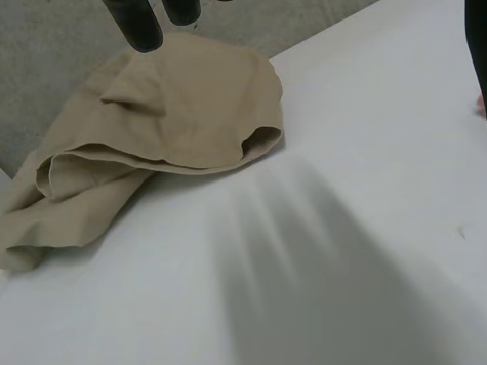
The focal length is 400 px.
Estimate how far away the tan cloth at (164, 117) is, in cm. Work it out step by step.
True size ≈ 29.4 cm
Edge pixels: (7, 197), (269, 64)
Apparent size = √((269 − 7)² + (197 − 64)²) = 294 px
Depth = focal length × true size / apparent size = 400 × 29.4 / 294 = 40.0 cm
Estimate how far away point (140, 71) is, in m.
0.430
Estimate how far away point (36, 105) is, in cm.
59.5
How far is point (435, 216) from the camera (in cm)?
22.0
